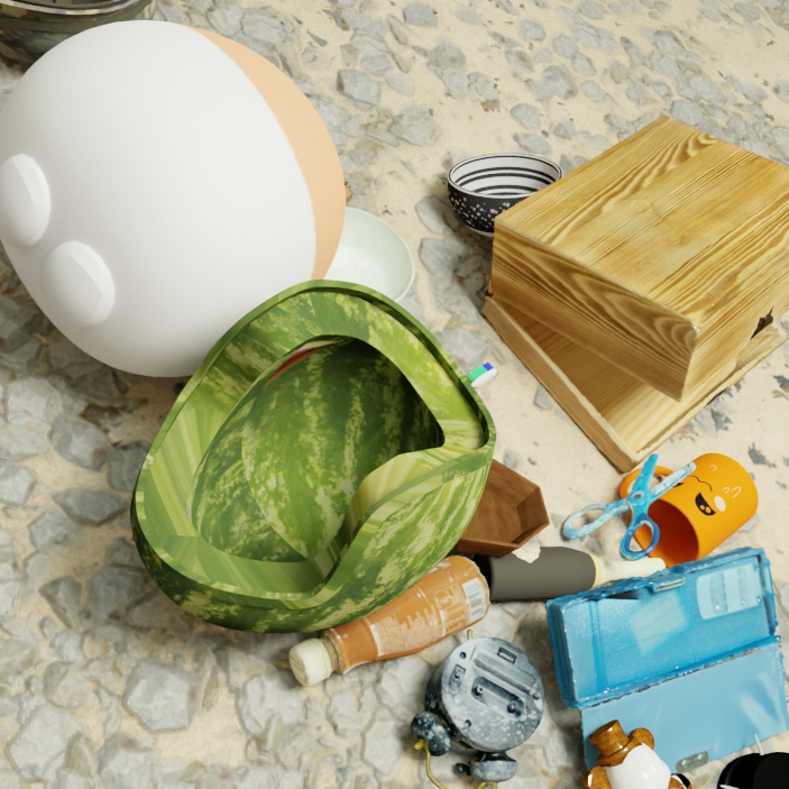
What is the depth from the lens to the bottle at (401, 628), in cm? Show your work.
Edges: (300, 684), (485, 576)
Physical size across the line of sight ≈ 16.8 cm
Size in pixels = √((485 - 300)² + (684 - 576)²) = 214 px
Focal length ≈ 1030 px
Distance = focal length × physical size / size in pixels = 1030 × 16.8 / 214 = 80.9 cm
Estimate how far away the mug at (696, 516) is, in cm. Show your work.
Edges: (651, 552), (758, 495)
Physical size across the line of sight ≈ 11.6 cm
Size in pixels = √((758 - 651)² + (552 - 495)²) = 121 px
Distance = focal length × physical size / size in pixels = 1030 × 11.6 / 121 = 98.7 cm
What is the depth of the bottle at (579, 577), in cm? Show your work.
Edges: (487, 586), (664, 562)
Physical size across the line of sight ≈ 15.7 cm
Size in pixels = √((664 - 487)² + (586 - 562)²) = 179 px
Distance = focal length × physical size / size in pixels = 1030 × 15.7 / 179 = 90.3 cm
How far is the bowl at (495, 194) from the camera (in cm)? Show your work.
Edges: (446, 178), (561, 177)
Physical size across the line of sight ≈ 12.1 cm
Size in pixels = √((561 - 446)² + (178 - 177)²) = 115 px
Distance = focal length × physical size / size in pixels = 1030 × 12.1 / 115 = 108.4 cm
